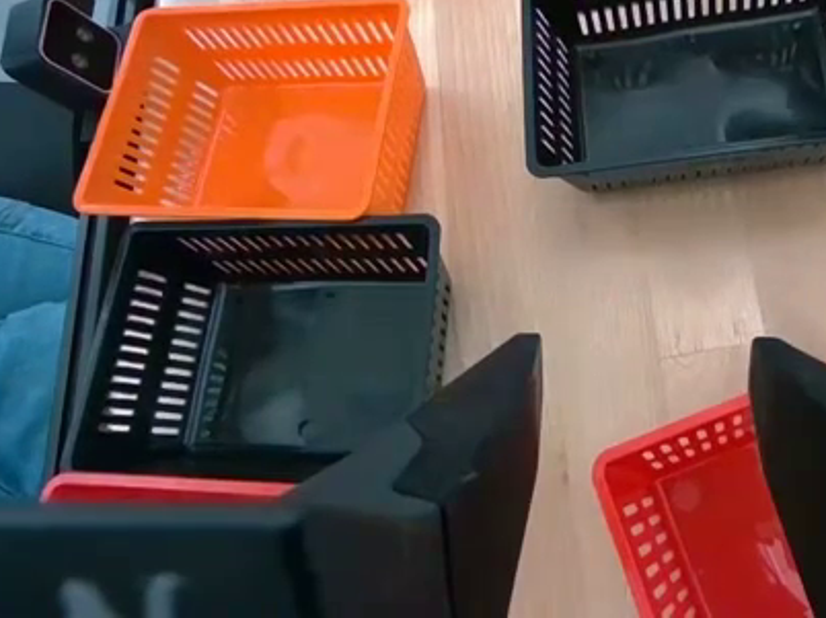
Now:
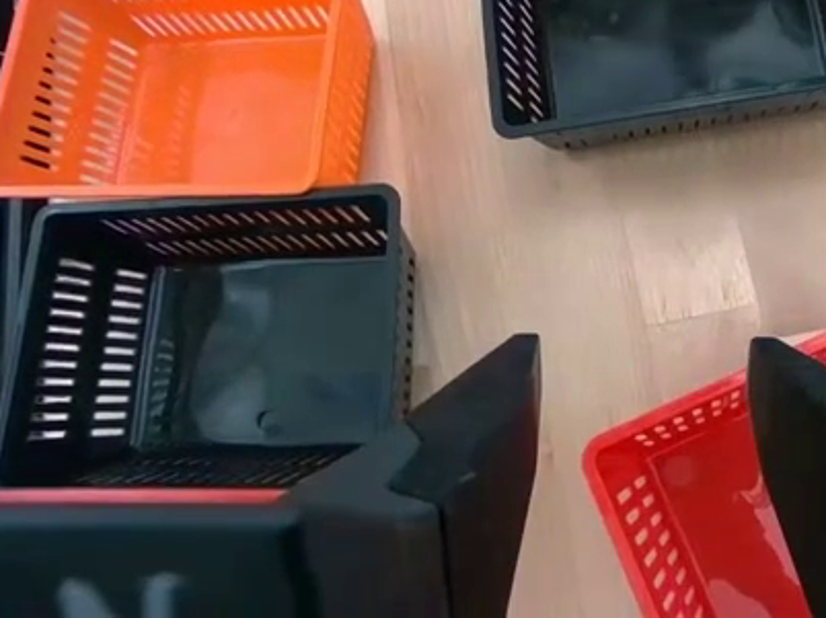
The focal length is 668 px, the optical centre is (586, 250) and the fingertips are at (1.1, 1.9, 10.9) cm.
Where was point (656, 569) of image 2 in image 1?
[657, 581]
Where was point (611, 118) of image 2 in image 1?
[634, 162]
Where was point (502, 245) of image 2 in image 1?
[530, 277]
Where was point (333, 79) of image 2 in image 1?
[388, 121]
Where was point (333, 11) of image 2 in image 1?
[391, 62]
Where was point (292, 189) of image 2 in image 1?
[345, 216]
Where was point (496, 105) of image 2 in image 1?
[531, 149]
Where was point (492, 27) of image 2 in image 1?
[531, 80]
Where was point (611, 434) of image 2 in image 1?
[619, 448]
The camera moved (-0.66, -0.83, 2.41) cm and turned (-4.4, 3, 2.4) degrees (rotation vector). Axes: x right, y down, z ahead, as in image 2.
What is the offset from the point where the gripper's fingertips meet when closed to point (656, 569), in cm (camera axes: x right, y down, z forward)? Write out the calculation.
In image 1: (657, 581)
Lens distortion: small
With the camera's turn undone = (657, 581) rotated by (4.4, -3, -2.4) degrees = (632, 516)
Disparity in y = 516 − 569 = -53 px
Pixels from centre = 516 − 250 = 266 px
Depth = (focal length × move down − pixels from centre × move ahead) / disparity = (668 × (-0.83) − 266 × 2.41) / (-53) = (-554.44 − 641.06) / (-53) = -1195.5 / (-53) = 22.6 cm
Right of the camera = (x − centre x) × depth / focal length = (656 − 586) × 22.6 / 668 = 2.4 cm
Down from the camera = (y − centre y) × depth / focal length = (569 − 250) × 22.6 / 668 = 10.8 cm
Offset = (right, down, depth) − fingertips = (2.4, 10.8, 22.6) − (1.1, 1.9, 10.9) = (1.3, 8.9, 11.7) cm
Between the fingers? no
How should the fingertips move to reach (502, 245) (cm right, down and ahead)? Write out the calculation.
In image 1: (530, 277)
Lens distortion: small
With the camera's turn undone = (530, 277) rotated by (4.4, -3, -2.4) degrees = (495, 229)
Disparity in y = 229 − 245 = -16 px
Pixels from centre = 229 − 250 = -21 px
Depth = (focal length × move down − pixels from centre × move ahead) / disparity = (668 × (-0.83) − (-21) × 2.41) / (-16) = (-554.44 − (-50.61)) / (-16) = -503.83 / (-16) = 31.5 cm
Right of the camera = (x − centre x) × depth / focal length = (502 − 586) × 31.5 / 668 = -4.0 cm
Down from the camera = (y − centre y) × depth / focal length = (245 − 250) × 31.5 / 668 = -0.2 cm
Offset = (right, down, depth) − fingertips = (-4.0, -0.2, 31.5) − (1.1, 1.9, 10.9) = (-5.1, -2.1, 20.6) cm
Between the fingers? no
